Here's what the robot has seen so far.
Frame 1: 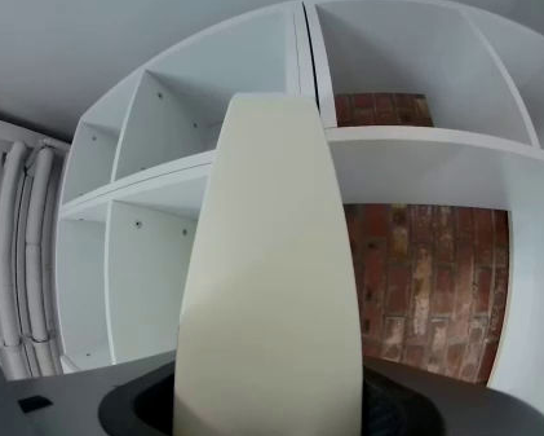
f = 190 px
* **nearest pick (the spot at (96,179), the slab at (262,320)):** the slab at (262,320)
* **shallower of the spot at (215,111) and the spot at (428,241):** the spot at (428,241)
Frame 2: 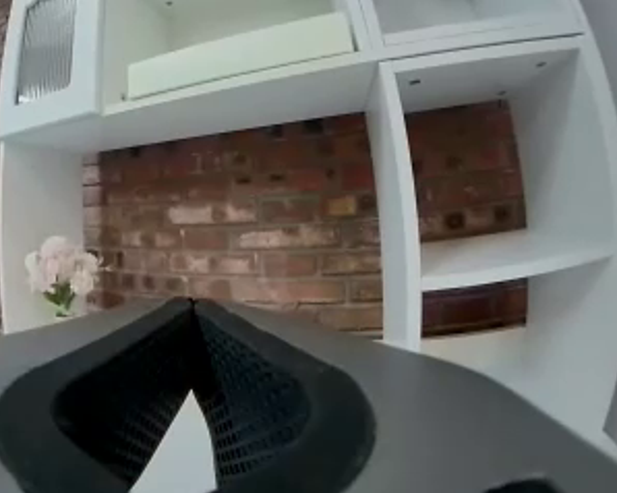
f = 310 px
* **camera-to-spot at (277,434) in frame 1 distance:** 5 cm
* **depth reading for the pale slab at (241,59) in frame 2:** 35 cm
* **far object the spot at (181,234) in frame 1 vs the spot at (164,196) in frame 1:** the spot at (181,234) in frame 1
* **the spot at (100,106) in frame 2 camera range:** 37 cm
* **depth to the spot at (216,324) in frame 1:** 7 cm
